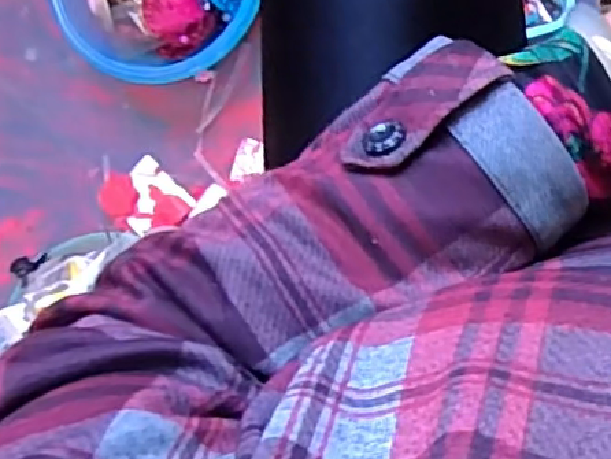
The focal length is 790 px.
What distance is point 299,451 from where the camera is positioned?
190mm

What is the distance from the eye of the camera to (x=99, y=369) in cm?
26.9

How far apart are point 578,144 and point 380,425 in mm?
142

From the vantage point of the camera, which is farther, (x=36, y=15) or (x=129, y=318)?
(x=36, y=15)

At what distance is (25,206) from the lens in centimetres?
96.7

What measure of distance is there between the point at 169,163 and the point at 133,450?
2.226ft

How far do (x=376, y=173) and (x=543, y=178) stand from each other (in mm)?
63

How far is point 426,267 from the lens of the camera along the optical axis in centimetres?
29.4

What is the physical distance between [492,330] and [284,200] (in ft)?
0.41

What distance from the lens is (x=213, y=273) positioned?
298 millimetres

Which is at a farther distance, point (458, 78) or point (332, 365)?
point (458, 78)

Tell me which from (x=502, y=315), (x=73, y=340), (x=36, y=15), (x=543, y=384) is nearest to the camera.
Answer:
(x=543, y=384)

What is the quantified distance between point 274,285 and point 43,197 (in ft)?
2.39

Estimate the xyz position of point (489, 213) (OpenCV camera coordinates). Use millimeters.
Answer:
(69, -6, 289)

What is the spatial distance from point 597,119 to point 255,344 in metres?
0.15

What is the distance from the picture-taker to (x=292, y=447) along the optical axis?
189 mm

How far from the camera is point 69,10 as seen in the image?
836 mm

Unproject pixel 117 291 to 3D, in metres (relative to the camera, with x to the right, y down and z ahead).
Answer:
(-0.066, 0.022, 0.306)

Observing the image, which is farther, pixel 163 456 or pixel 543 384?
pixel 163 456

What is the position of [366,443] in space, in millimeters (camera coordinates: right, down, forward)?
(16, 52, 197)

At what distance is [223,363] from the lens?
26.9 cm

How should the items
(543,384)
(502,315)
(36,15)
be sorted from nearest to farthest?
(543,384) → (502,315) → (36,15)

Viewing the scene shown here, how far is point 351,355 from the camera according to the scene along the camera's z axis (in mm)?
223
